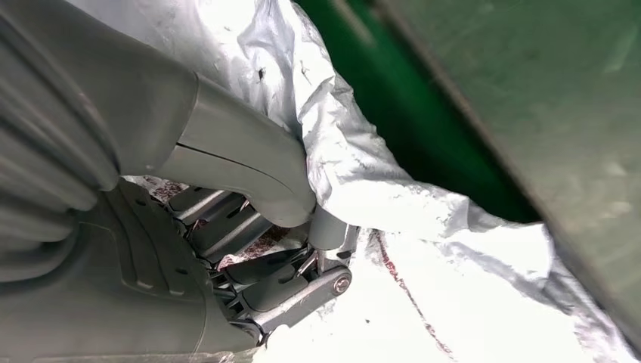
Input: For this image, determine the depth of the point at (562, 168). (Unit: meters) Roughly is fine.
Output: That's 0.13 meters.
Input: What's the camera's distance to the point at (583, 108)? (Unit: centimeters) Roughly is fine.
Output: It's about 12 centimeters away.
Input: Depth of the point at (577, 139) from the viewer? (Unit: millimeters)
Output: Maybe 127 millimeters.
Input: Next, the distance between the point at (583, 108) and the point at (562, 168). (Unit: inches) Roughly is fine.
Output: approx 1 inch
